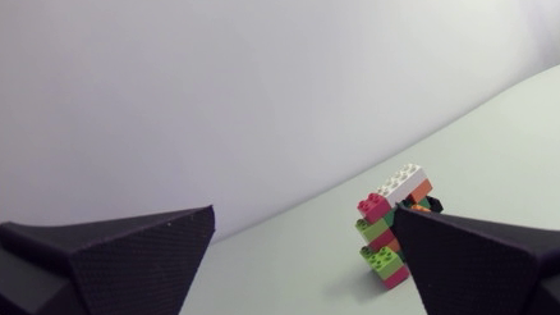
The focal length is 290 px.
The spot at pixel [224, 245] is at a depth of 76 centimetres.
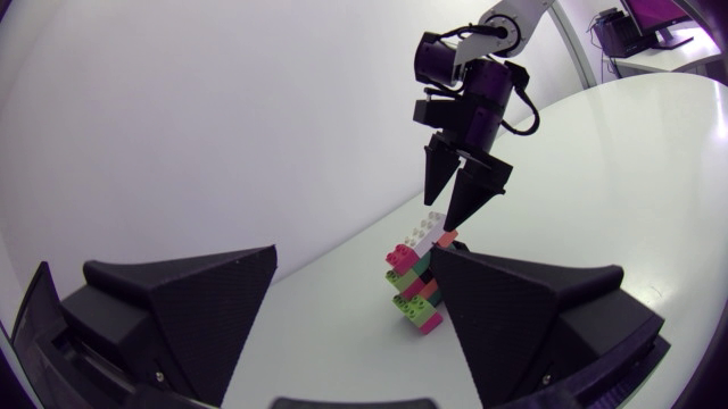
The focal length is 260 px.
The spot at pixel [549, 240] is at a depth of 29 centimetres.
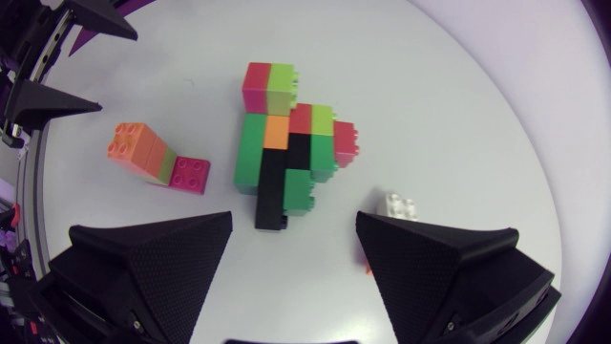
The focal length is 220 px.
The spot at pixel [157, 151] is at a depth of 15 centimetres.
